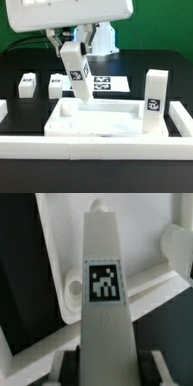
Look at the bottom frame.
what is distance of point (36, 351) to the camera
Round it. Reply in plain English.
Point (36, 351) sits 0.23 meters from the camera.
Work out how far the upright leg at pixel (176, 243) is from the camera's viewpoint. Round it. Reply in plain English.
The upright leg at pixel (176, 243) lies at roughly 0.20 meters from the camera.
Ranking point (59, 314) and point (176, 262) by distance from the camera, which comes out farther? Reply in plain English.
Ranking point (59, 314) and point (176, 262) by depth, the farther comes out as point (59, 314).
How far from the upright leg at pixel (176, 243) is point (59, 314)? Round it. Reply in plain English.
Going straight from point (59, 314) to the upright leg at pixel (176, 243) covers 0.20 meters.
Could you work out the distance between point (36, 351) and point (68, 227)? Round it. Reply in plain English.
The actual distance between point (36, 351) and point (68, 227) is close to 0.13 meters.
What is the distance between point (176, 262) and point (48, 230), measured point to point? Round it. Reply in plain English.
The real-world distance between point (176, 262) and point (48, 230) is approximately 0.18 meters.
